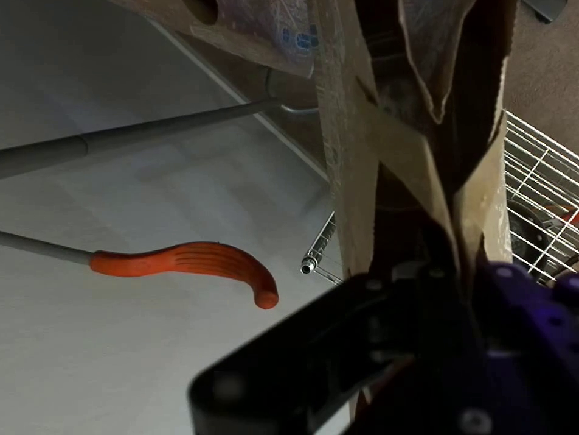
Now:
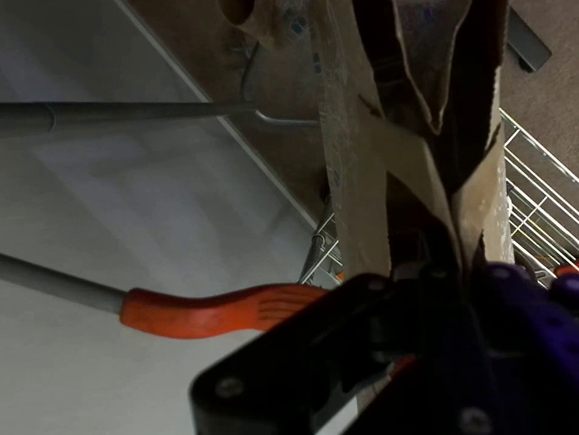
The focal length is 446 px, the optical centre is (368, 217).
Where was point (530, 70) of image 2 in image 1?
[547, 21]
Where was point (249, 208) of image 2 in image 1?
[285, 193]
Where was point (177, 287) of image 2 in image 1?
hidden
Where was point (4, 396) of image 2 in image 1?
[81, 344]
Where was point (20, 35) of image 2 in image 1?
[75, 77]
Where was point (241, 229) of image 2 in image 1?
[275, 212]
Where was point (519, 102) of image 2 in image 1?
[541, 55]
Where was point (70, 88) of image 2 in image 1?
[118, 113]
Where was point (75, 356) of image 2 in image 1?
[130, 318]
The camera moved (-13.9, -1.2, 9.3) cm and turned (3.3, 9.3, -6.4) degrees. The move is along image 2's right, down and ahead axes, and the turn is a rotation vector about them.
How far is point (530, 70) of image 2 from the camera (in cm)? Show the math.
Same point in image 1: (547, 21)
Lens distortion: small
With the camera's turn undone = (547, 21) rotated by (-3.3, -9.3, 6.4) degrees = (482, 76)
Disparity in x = 482 − 530 = -48 px
Pixels from centre = 482 − 368 = 114 px
Depth = (focal length × move right − pixels from centre × move ahead) ÷ disparity = (446 × (-13.9) − 114 × 9.3) ÷ (-48) = (-6199.4 − 1060.2) ÷ (-48) = -7259.6 ÷ (-48) = 151.2 cm
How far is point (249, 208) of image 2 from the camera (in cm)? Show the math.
Same point in image 1: (285, 193)
Lens distortion: small
With the camera's turn undone = (285, 193) rotated by (-3.3, -9.3, 6.4) degrees = (209, 205)
Disparity in x = 209 − 249 = -40 px
Pixels from centre = 209 − 368 = -159 px
Depth = (focal length × move right − pixels from centre × move ahead) ÷ disparity = (446 × (-13.9) − (-159) × 9.3) ÷ (-40) = (-6199.4 − (-1478.7)) ÷ (-40) = -4720.7 ÷ (-40) = 118.0 cm
